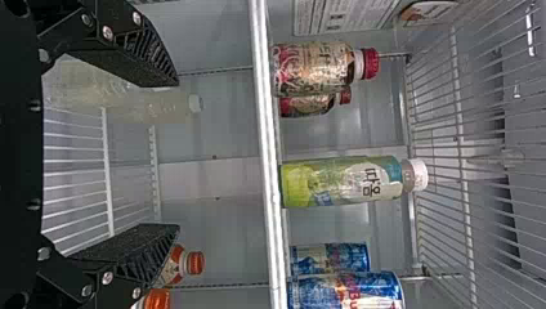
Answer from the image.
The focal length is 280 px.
Relative to the camera, the white panel seen at <341, 16> sits at a depth of 0.400 m.
Relative to the camera, the blue can seen at <341, 290> sits at a depth of 0.319 m.
Relative to the camera, the spot at <394, 23> sits at a depth of 0.430 m.
Relative to the camera, the spot at <207, 32> sits at a depth of 0.419 m.
Relative to the camera, the spot at <254, 178> sits at a depth of 0.620 m.
